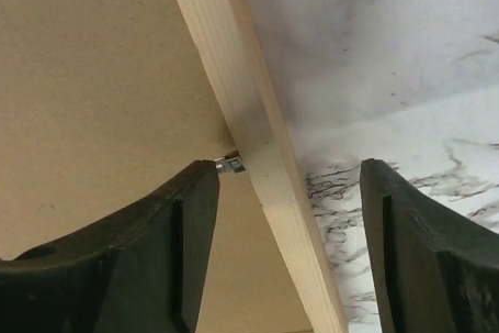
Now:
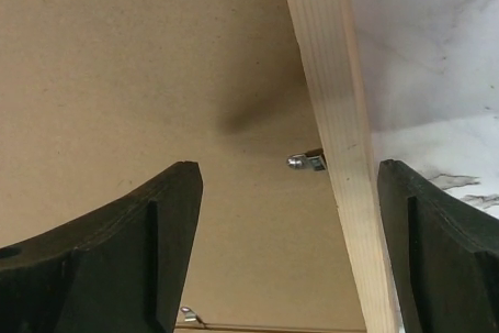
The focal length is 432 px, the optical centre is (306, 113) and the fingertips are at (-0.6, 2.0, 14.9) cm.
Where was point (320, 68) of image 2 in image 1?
[222, 71]
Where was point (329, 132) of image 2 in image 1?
[241, 131]
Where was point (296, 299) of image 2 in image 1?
[238, 308]
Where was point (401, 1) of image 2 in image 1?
out of view
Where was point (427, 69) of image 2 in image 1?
[331, 62]
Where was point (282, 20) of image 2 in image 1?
[180, 25]
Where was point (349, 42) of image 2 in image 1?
[249, 42]
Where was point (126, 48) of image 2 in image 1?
[27, 67]
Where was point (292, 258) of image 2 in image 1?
[229, 265]
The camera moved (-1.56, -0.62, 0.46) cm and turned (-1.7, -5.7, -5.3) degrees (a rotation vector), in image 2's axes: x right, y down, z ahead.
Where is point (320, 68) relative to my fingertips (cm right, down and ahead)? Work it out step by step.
Match in image 1: (222, 71)
Lens distortion: small
Corrected for the turn = (222, 71) rotated by (1.7, 5.7, 5.3) degrees = (270, 53)
Shift in x = 270 - 320 = -50 px
Pixels from centre = 270 - 306 = -36 px
Depth = (focal length * move right - pixels from centre * move ahead) / shift = (432 * (-1.56) - (-36) * 0.46) / (-50) = (-673.92 - (-16.56)) / (-50) = -657.36 / (-50) = 13.1 cm
Right of the camera = (x - centre x) * depth / focal length = (320 - 306) * 13.1 / 432 = 0.4 cm
Down from the camera = (y - centre y) * depth / focal length = (68 - 113) * 13.1 / 432 = -1.4 cm
Offset = (right, down, depth) - fingertips = (0.4, -1.4, 13.1) - (-0.6, 2.0, 14.9) = (1.0, -3.4, -1.8) cm
Would the fingertips close on that exact spot? no
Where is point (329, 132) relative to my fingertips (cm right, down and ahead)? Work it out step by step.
Match in image 1: (241, 131)
Lens distortion: small
Corrected for the turn = (241, 131) rotated by (1.7, 5.7, 5.3) degrees = (284, 114)
Shift in x = 284 - 329 = -45 px
Pixels from centre = 284 - 306 = -22 px
Depth = (focal length * move right - pixels from centre * move ahead) / shift = (432 * (-1.56) - (-22) * 0.46) / (-45) = (-673.92 - (-10.12)) / (-45) = -663.8 / (-45) = 14.8 cm
Right of the camera = (x - centre x) * depth / focal length = (329 - 306) * 14.8 / 432 = 0.8 cm
Down from the camera = (y - centre y) * depth / focal length = (132 - 113) * 14.8 / 432 = 0.7 cm
Offset = (right, down, depth) - fingertips = (0.8, 0.7, 14.8) - (-0.6, 2.0, 14.9) = (1.4, -1.3, -0.1) cm
Would the fingertips close on that exact spot? maybe
